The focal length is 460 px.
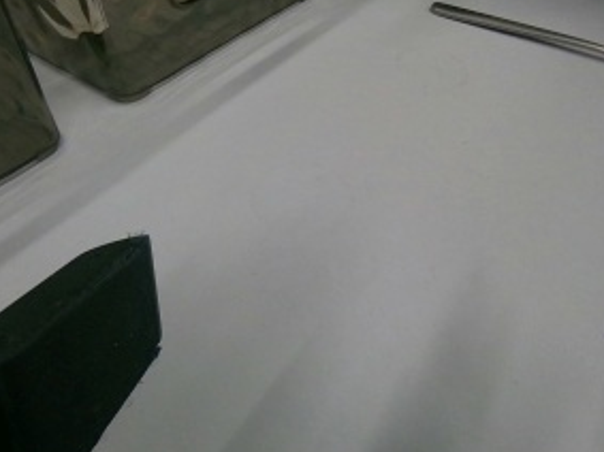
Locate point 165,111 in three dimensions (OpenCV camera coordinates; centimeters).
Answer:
(-6.0, -5.1, 21.2)

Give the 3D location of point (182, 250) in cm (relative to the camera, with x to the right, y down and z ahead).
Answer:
(-4.1, 0.8, 16.5)

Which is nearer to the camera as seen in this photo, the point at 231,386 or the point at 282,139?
the point at 231,386

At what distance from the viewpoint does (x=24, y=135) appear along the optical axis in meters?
0.180

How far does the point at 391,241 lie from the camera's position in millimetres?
170

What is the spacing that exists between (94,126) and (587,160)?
0.221 meters

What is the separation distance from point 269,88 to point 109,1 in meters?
0.075

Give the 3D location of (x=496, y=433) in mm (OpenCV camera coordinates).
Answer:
(55, 59, 127)

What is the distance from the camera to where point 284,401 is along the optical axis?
0.133 m

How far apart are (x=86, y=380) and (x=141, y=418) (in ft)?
0.218

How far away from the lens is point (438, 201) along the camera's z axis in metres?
0.184

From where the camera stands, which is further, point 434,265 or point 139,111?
point 139,111

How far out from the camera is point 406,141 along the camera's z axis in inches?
8.11

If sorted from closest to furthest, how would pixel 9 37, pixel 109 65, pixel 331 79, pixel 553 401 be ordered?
pixel 553 401 → pixel 9 37 → pixel 109 65 → pixel 331 79

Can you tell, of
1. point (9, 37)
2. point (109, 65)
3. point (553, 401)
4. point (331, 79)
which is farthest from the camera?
point (331, 79)

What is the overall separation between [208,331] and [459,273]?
0.088 metres

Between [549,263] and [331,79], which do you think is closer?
[549,263]

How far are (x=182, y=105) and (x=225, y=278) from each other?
0.317 ft

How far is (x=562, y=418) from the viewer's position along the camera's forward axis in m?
0.130

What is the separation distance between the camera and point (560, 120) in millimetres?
222

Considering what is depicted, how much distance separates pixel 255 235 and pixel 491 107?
0.461ft

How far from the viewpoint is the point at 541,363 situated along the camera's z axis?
5.55 inches

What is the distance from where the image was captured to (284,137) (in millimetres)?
205
